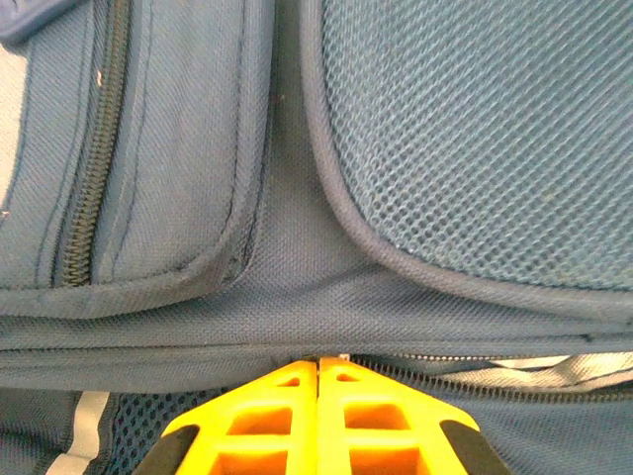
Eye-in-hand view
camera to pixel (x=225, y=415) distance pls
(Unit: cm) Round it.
About 7 centimetres.
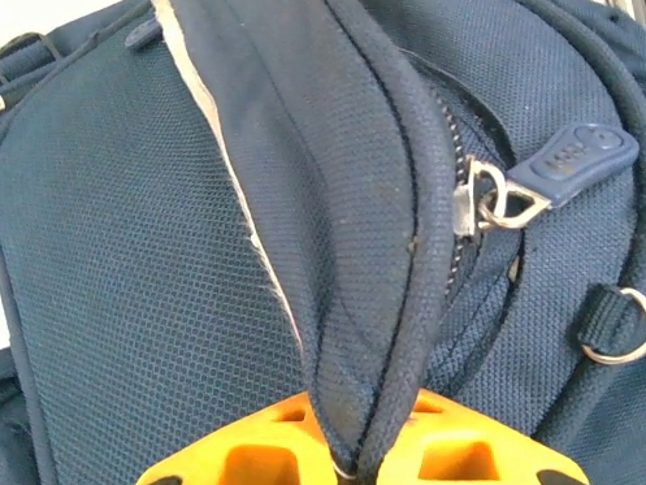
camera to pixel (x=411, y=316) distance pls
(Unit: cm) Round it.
About 7 centimetres.
